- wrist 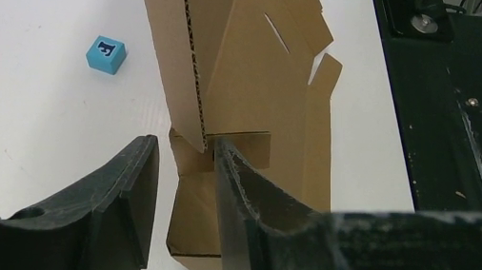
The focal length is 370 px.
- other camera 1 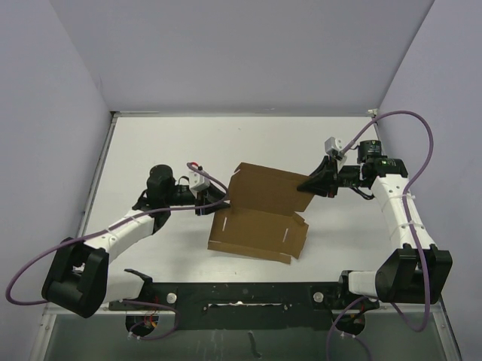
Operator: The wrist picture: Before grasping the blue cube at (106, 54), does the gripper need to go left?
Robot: yep
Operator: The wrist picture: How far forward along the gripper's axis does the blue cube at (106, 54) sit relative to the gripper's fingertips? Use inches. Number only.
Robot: 7.3
